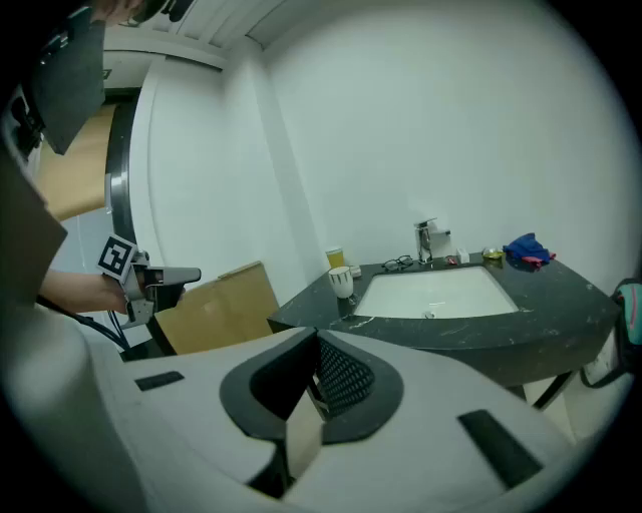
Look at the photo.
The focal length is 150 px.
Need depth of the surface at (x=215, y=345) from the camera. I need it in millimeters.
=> 593
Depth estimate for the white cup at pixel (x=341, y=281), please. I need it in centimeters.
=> 46.6
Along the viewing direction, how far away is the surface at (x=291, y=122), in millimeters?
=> 742
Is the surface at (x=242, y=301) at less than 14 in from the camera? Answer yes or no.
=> no
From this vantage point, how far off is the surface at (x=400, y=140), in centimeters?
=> 51.0
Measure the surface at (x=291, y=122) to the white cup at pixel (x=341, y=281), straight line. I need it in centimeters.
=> 95.8
